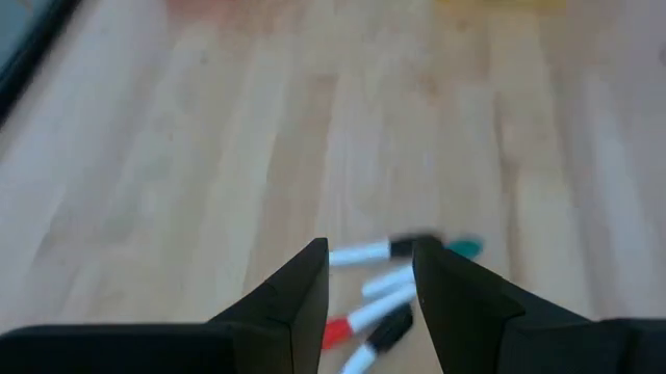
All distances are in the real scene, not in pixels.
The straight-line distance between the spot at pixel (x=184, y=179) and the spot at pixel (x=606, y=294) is 32.8 centimeters.
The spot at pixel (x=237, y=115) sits 31.7 centimeters from the camera.
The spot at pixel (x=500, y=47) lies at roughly 31.2 centimeters from the camera.
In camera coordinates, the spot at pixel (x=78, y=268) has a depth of 27.1 centimeters.
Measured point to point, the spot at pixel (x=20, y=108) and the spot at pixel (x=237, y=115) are 24.9 centimeters apart.
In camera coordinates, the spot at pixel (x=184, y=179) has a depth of 29.5 centimeters.
